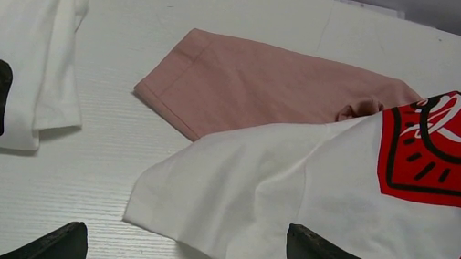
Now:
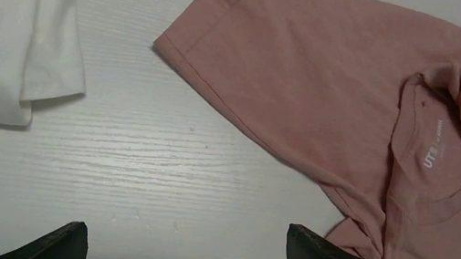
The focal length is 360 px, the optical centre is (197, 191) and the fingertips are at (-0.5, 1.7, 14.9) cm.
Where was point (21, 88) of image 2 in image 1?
[33, 119]
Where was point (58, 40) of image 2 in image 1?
[61, 87]
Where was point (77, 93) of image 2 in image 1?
[75, 125]
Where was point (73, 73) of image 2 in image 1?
[72, 110]
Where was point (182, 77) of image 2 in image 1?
[157, 113]
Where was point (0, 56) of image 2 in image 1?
[18, 96]
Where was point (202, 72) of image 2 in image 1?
[173, 109]
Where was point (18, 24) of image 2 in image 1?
[32, 74]
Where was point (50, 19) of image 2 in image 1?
[55, 72]
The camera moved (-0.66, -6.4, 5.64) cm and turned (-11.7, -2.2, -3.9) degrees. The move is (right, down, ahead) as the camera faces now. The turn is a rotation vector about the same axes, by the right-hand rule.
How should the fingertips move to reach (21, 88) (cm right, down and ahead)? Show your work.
In image 1: (33, 119)
Lens distortion: small
Corrected for the turn = (33, 119) rotated by (11.7, 2.2, 3.9) degrees = (47, 29)
Parallax in y = 29 - 88 = -59 px
Pixels from centre = 29 - 191 = -162 px
Depth = (focal length * move down - pixels from centre * move ahead) / parallax = (360 * (-6.4) - (-162) * 5.64) / (-59) = (-2304 - (-913.68)) / (-59) = -1390.32 / (-59) = 23.6 cm
Right of the camera: about -11.7 cm
Down from the camera: about -6.8 cm
From the fingertips = (right, down, depth) - fingertips = (-11.7, -6.8, 23.6) - (-0.5, 1.7, 14.9) = (-11.2, -8.5, 8.7) cm
Between the fingers? no
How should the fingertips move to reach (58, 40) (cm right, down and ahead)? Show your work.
In image 1: (61, 87)
Lens distortion: small
Corrected for the turn = (61, 87) rotated by (11.7, 2.2, 3.9) degrees = (76, -6)
Parallax in y = -6 - 40 = -46 px
Pixels from centre = -6 - 191 = -197 px
Depth = (focal length * move down - pixels from centre * move ahead) / parallax = (360 * (-6.4) - (-197) * 5.64) / (-46) = (-2304 - (-1111.08)) / (-46) = -1192.92 / (-46) = 25.9 cm
Right of the camera: about -10.1 cm
Down from the camera: about -11.0 cm
From the fingertips = (right, down, depth) - fingertips = (-10.1, -11.0, 25.9) - (-0.5, 1.7, 14.9) = (-9.6, -12.7, 11.0) cm
Between the fingers? no
